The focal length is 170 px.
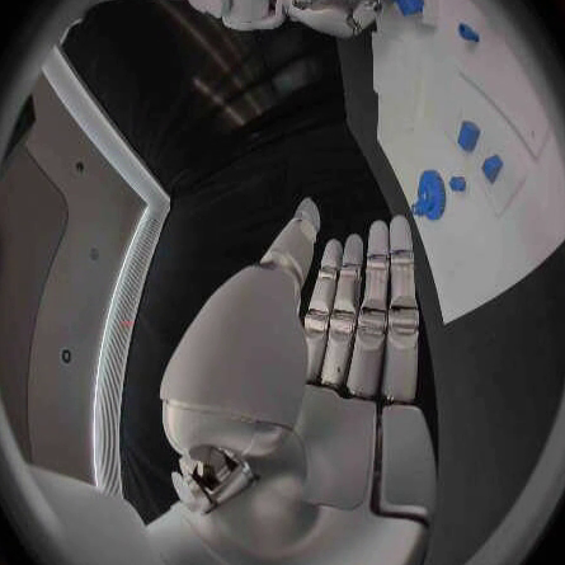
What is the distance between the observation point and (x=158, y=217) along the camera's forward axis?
1.410m

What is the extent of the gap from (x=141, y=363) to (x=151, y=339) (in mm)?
238

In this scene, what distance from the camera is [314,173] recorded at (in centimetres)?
84.1

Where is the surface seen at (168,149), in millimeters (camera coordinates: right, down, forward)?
(-997, -938, 1148)

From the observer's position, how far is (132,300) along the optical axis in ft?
3.973

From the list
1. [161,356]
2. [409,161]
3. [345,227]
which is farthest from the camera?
[161,356]

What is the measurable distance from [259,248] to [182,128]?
1092 mm

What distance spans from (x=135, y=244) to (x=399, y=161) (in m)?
1.849

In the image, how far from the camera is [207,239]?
3.405 feet

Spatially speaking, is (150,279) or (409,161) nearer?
(409,161)

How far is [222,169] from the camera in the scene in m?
1.227

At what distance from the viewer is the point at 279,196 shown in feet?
2.908

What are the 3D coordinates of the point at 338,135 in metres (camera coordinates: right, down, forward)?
(0.331, -0.704, 0.857)

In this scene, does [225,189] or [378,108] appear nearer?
[378,108]

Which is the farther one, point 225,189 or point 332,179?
point 225,189

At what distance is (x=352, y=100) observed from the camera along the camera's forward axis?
490mm

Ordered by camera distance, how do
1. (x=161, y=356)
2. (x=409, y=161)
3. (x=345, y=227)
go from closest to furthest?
(x=409, y=161)
(x=345, y=227)
(x=161, y=356)

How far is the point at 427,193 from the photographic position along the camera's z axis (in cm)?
19.5

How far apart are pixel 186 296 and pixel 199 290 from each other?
136mm

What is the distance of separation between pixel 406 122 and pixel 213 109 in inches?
49.59

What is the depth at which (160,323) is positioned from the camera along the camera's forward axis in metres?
1.042

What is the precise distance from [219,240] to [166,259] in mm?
605

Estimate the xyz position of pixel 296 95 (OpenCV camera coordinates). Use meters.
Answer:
(0.088, -0.953, 0.858)
